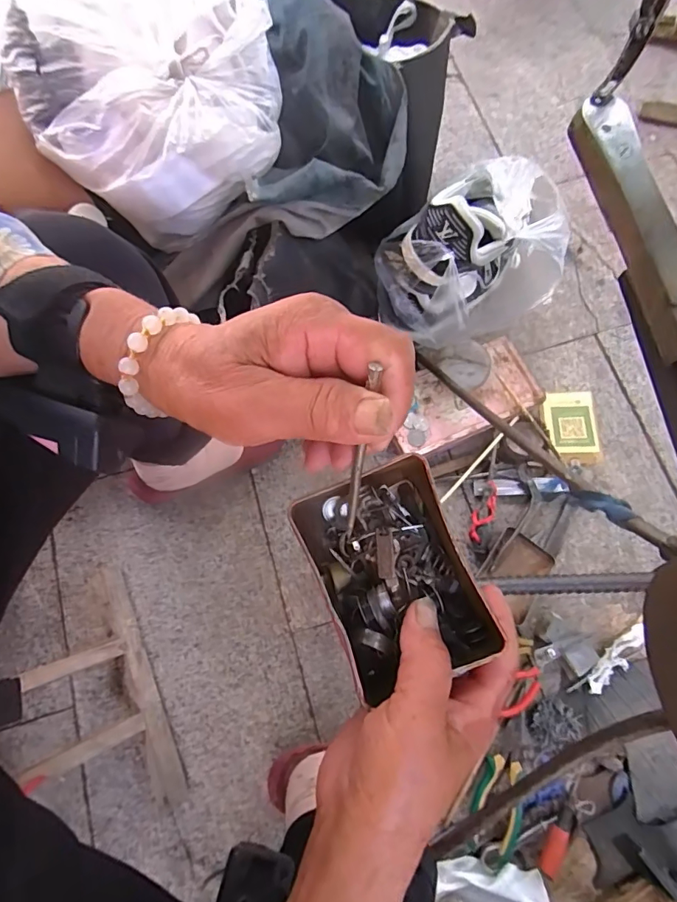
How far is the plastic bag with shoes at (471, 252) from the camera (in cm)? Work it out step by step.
Opposite edges: (382, 320), (558, 190)
Actual size ≈ 31.0 cm
Size in the image = √((558 - 382)² + (320 - 190)²) = 219 px
Focal length ≈ 470 px
Depth = focal length × actual size / size in the image = 470 × 31.0 / 219 = 66.5 cm
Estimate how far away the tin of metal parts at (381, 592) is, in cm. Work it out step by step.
Opposite edges: (371, 470), (456, 675)
Actual size ≈ 12.7 cm
Size in the image = √((456 - 371)² + (675 - 470)²) = 222 px
Depth = focal length × actual size / size in the image = 470 × 12.7 / 222 = 26.9 cm
